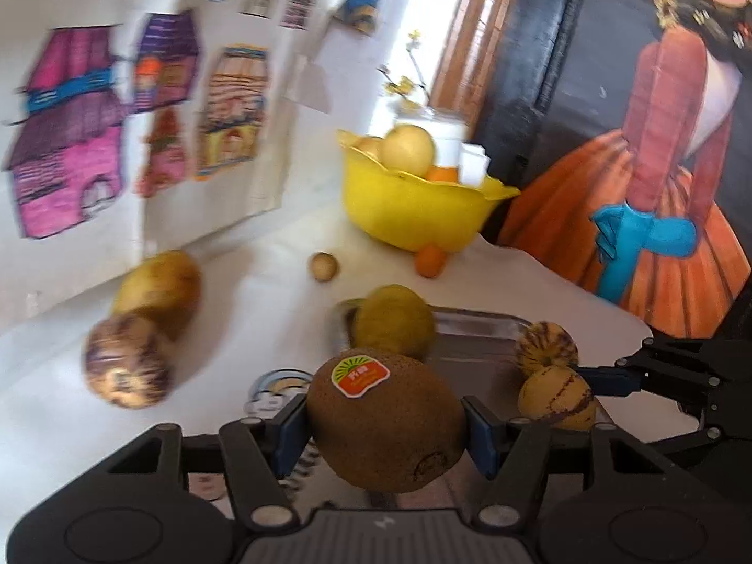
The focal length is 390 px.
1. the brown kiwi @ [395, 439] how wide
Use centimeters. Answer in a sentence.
I'd put it at 4.9 cm.
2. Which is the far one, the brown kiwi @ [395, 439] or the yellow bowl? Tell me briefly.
the yellow bowl
